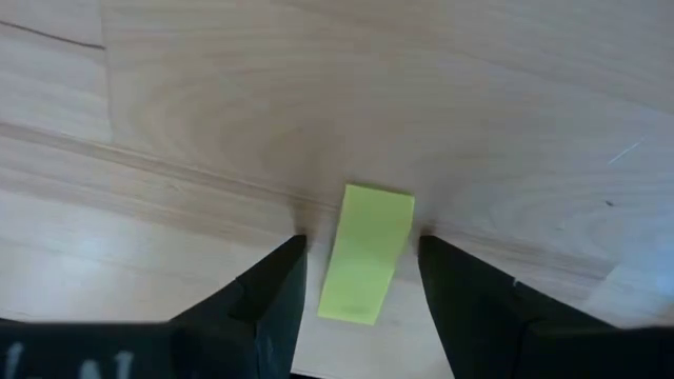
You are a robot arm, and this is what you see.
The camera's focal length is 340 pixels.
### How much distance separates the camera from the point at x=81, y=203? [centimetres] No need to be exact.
10 cm.

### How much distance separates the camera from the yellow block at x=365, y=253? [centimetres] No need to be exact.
10 cm.

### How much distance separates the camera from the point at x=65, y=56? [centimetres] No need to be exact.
8 cm.

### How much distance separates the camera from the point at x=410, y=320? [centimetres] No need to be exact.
12 cm.

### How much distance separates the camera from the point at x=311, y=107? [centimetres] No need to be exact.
9 cm.

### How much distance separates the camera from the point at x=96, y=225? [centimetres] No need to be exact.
11 cm.

